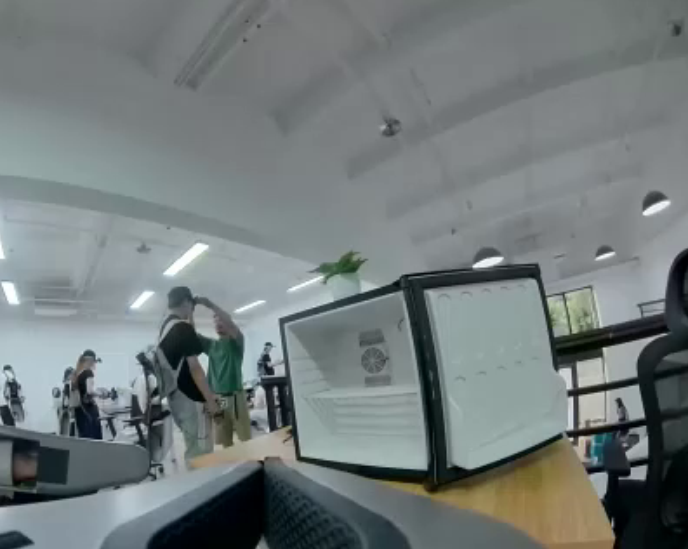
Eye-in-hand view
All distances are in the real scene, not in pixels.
Point (299,244) and point (317,108) sit about 148cm from each other.
Comparing point (303,299) with point (339,449), the object at greater depth is point (303,299).
The camera sees point (320,240) at a depth of 287cm.
